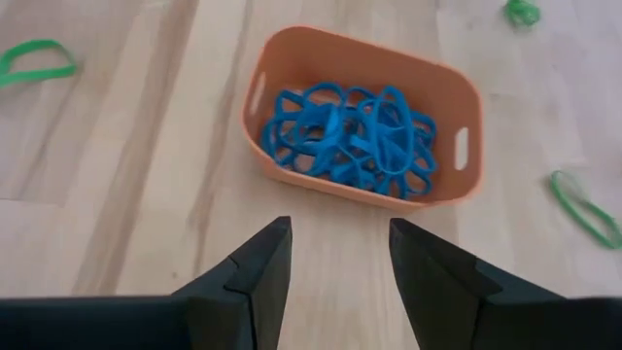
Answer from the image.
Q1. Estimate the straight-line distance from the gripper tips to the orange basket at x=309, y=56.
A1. about 16.4 cm

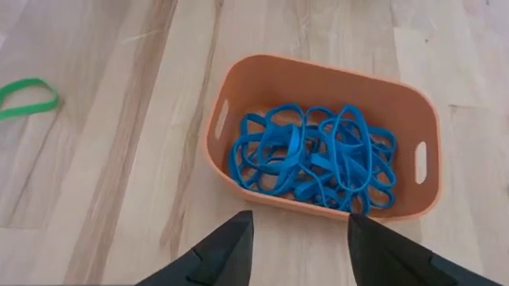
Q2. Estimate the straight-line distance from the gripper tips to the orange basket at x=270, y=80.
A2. about 15.8 cm

